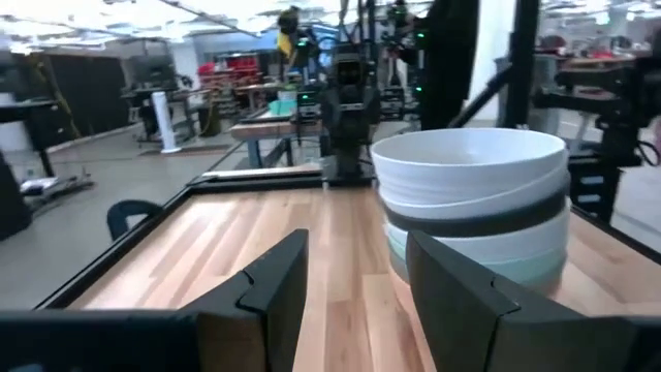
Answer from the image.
gripper has to go left to reach the top white bowl at (x=432, y=153)?
a) No
b) Yes
Answer:
a
What's the forward offset of the top white bowl at (x=432, y=153) from the fingertips along the tool axis?
a) 107.5 cm
b) 23.9 cm
c) 50.7 cm
Answer:
b
